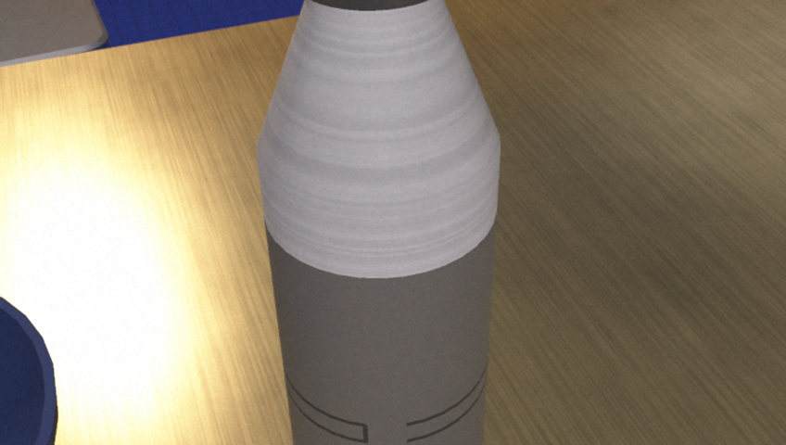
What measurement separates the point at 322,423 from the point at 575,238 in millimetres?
160

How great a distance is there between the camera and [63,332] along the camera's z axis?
316 millimetres

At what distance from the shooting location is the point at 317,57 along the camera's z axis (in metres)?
0.174

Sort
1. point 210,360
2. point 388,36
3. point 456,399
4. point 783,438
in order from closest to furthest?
point 388,36 < point 456,399 < point 783,438 < point 210,360

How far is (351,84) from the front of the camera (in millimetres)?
172

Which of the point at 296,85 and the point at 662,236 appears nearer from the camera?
the point at 296,85

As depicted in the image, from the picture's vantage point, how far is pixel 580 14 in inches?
19.73

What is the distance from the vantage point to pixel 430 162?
0.178 meters

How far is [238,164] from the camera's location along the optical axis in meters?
0.394

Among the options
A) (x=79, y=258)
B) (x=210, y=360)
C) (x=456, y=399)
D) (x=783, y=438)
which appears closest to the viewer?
(x=456, y=399)

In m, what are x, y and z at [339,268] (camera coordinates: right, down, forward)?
(-0.011, 0.009, 0.188)

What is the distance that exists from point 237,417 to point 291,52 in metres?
0.142

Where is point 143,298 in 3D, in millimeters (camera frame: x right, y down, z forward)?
(-87, 26, 329)

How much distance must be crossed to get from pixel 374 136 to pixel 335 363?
5.7 centimetres

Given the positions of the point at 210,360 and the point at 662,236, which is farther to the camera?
the point at 662,236

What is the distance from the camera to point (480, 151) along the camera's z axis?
0.186m

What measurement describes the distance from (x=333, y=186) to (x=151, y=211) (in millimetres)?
208

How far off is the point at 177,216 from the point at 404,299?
0.641 ft

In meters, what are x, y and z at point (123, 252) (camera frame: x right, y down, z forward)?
(-0.100, 0.011, 0.349)

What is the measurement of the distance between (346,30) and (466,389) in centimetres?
9.3

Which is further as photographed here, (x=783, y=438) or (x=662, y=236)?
(x=662, y=236)

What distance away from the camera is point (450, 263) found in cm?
19.1

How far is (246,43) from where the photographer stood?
48.2 centimetres
